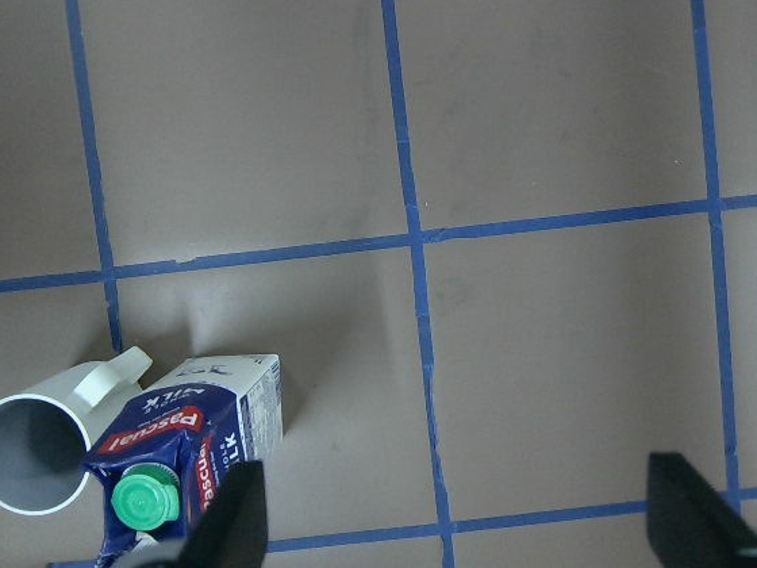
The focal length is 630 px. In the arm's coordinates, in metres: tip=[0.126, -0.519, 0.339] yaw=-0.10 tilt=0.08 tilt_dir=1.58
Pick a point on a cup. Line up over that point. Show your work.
Cup: pixel (31, 438)
Going straight down, the gripper lands at: (426, 311)
Error right in the image: about -0.292 m
Error up in the image: about -0.086 m
Image right, in the arm's axes = (cos(yaw), sin(yaw)) = (cos(-0.10), sin(-0.10)) = (0.995, -0.100)
Image up, in the arm's axes = (-sin(yaw), cos(yaw)) = (0.100, 0.995)
Move = error right * image right + error up * image up = -0.292 * (0.995, -0.100) + (-0.086) * (0.100, 0.995) = (-0.299, -0.056) m
Goal = tip + move = (0.126, -0.519) + (-0.299, -0.056) = (-0.173, -0.575) m
Length of the move = sqrt((-0.299)^2 + (-0.056)^2) = 0.304 m
Lined up already (within 0.02 m)? 0.304 >= 0.02, so no
